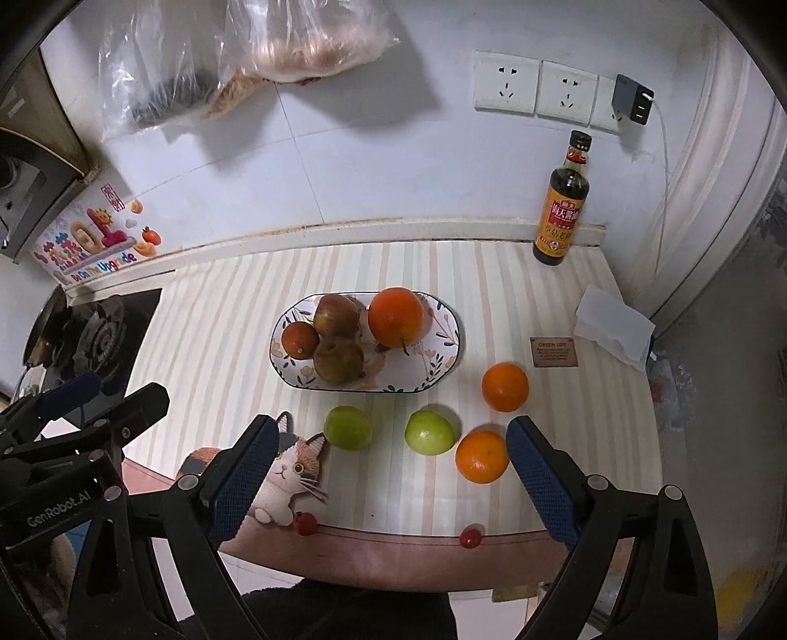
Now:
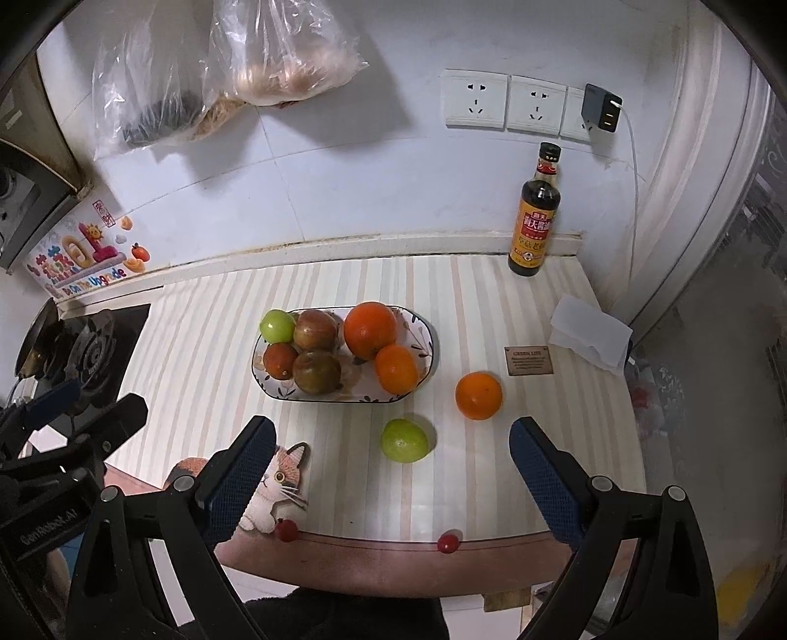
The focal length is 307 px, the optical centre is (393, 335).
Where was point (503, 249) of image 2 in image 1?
[528, 237]
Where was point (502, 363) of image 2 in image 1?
[528, 354]
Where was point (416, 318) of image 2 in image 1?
[441, 305]
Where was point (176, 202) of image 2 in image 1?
[189, 184]
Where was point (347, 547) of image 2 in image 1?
[367, 540]
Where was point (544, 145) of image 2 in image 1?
[575, 134]
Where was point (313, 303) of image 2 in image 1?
[332, 288]
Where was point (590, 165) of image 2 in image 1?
[618, 156]
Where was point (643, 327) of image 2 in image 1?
[664, 321]
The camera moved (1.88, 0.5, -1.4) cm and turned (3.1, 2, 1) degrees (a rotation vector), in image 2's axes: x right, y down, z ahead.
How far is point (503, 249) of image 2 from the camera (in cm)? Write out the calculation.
Same point in image 1: (528, 237)
Lens distortion: too large to triangulate
Depth by eye ≈ 53.5 cm
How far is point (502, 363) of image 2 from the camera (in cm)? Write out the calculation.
Same point in image 1: (528, 354)
Lens distortion: too large to triangulate
Depth by eye ≈ 42.5 cm
